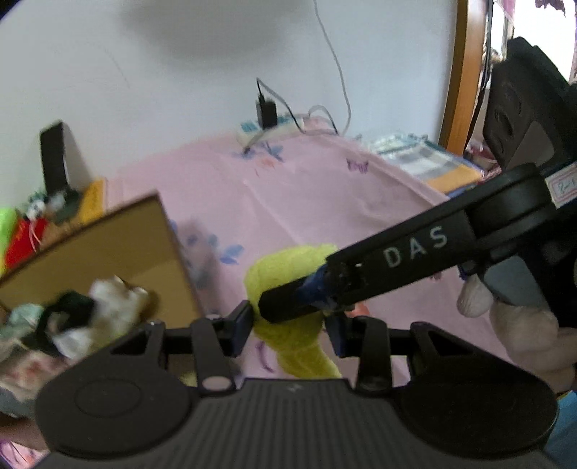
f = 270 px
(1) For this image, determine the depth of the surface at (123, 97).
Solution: Its depth is about 0.449 metres.
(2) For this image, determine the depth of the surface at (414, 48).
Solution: Its depth is about 0.792 metres.
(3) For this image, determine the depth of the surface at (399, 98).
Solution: Its depth is about 0.919 metres.
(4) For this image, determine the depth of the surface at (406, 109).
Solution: Its depth is about 0.980 metres.
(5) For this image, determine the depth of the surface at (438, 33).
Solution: Its depth is about 0.790 metres.
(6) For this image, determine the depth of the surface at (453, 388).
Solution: Its depth is about 0.050 metres.
